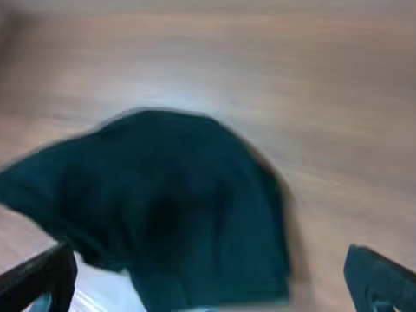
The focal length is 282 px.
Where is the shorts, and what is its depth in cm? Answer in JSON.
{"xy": [159, 204], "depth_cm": 38.0}
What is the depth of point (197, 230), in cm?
37.0
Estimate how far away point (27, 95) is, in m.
0.647
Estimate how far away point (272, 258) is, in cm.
33.2
